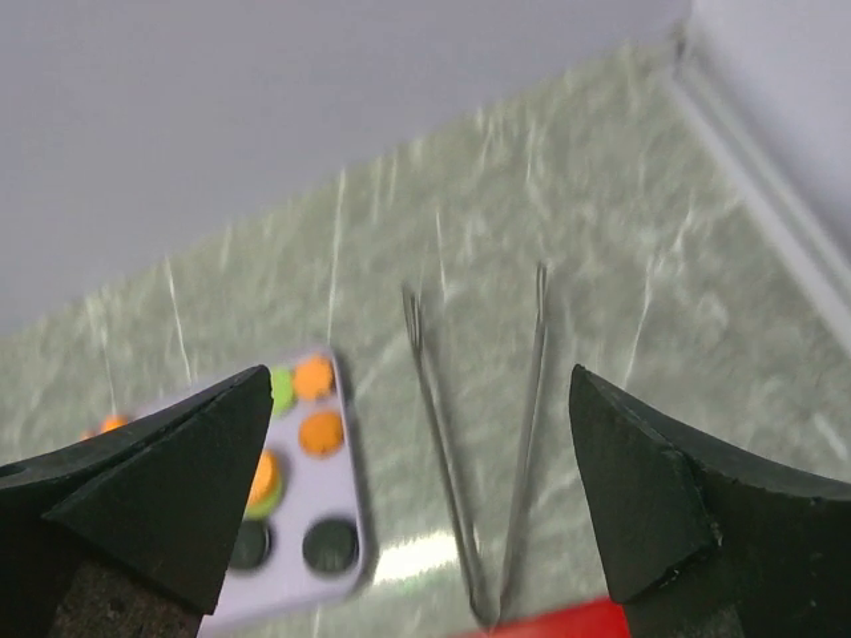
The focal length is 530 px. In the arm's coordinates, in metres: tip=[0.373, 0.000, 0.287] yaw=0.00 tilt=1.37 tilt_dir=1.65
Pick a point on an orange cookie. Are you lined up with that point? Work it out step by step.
Orange cookie: pixel (321, 435)
Spot straight below the gripper: (561, 506)
Gap right in the picture ≈ -0.196 m
Gap up in the picture ≈ 0.063 m
Picture right, in the arm's axes = (cos(yaw), sin(yaw)) = (cos(0.00), sin(0.00)) = (1.000, 0.000)
Picture up, in the arm's axes = (-sin(yaw), cos(yaw)) = (0.000, 1.000)
Move = gap right · picture right + gap up · picture up = -0.196 · (1.000, 0.000) + 0.063 · (0.000, 1.000) = (-0.196, 0.063) m
Target = tip + move = (0.373, 0.000) + (-0.196, 0.063) = (0.177, 0.063) m
Distance to move = √((-0.196)² + 0.063²) = 0.206 m
Lined up (within 0.02 m)? 0.206 ≥ 0.02, so no
